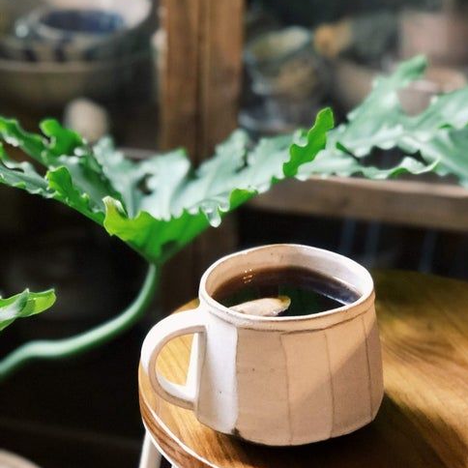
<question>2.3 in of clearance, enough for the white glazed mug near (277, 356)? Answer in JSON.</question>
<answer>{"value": false}</answer>
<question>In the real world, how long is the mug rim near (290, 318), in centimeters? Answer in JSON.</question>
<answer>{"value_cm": 8.8}</answer>
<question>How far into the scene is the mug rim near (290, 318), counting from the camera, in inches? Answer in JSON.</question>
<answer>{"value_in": 28.9}</answer>
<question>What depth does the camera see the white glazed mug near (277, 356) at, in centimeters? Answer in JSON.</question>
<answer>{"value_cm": 73.6}</answer>
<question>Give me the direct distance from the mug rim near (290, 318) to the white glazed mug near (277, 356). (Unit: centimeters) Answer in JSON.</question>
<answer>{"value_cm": 2.0}</answer>
